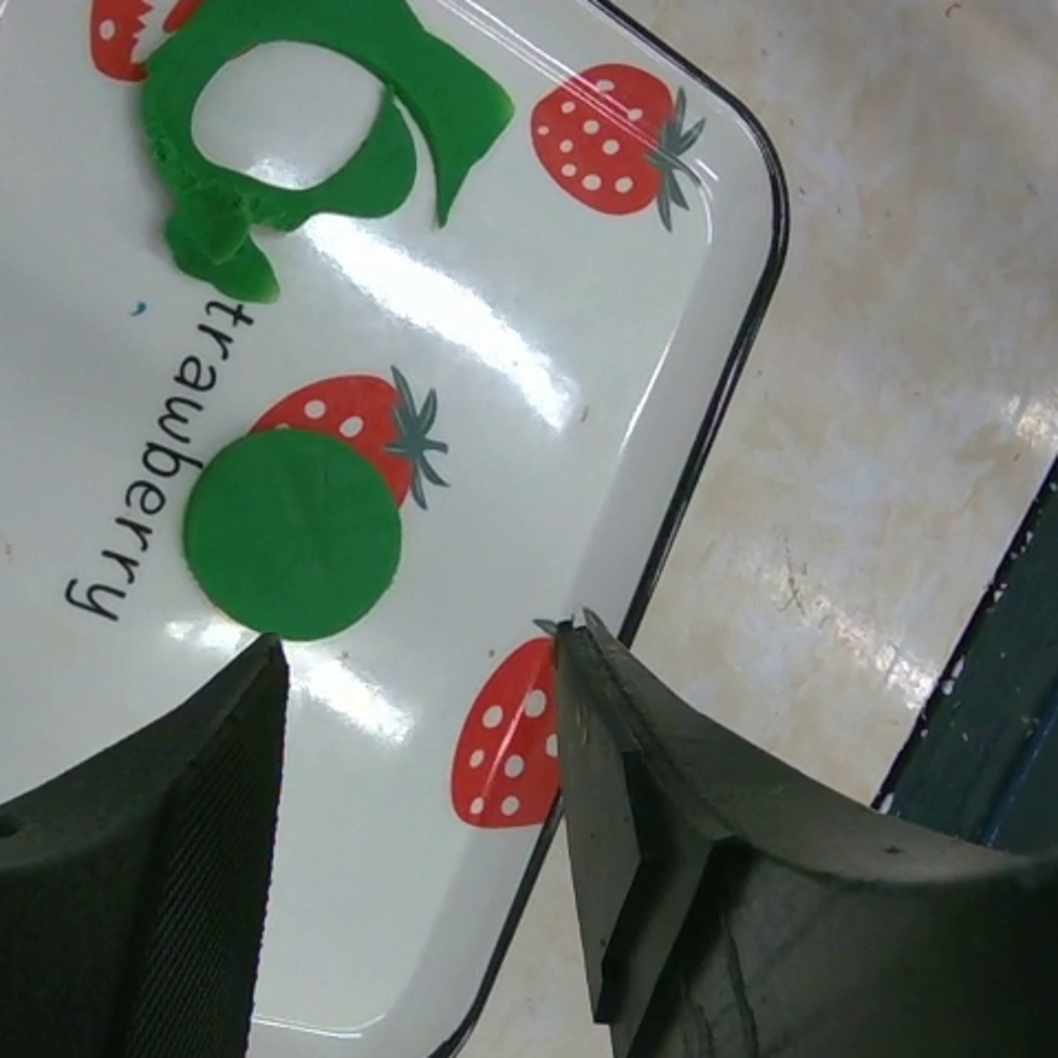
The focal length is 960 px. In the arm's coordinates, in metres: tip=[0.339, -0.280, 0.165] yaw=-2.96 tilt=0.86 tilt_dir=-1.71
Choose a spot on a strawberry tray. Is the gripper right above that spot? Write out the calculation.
Strawberry tray: at (155, 232)
Where the gripper would land: (269, 566)
Gap right in the picture ≈ -0.031 m
Gap up in the picture ≈ 0.093 m
Picture right, in the arm's axes = (cos(yaw), sin(yaw)) = (cos(-2.96), sin(-2.96)) = (-0.984, -0.181)
Picture up, in the arm's axes = (-sin(yaw), cos(yaw)) = (0.181, -0.984)
Move = gap right · picture right + gap up · picture up = -0.031 · (-0.984, -0.181) + 0.093 · (0.181, -0.984) = (0.047, -0.086) m
Goal = tip + move = (0.339, -0.280) + (0.047, -0.086) = (0.386, -0.366) m
Length of the move = √(0.047² + (-0.086)²) = 0.098 m
Lined up (within 0.02 m)? 0.098 ≥ 0.02, so no
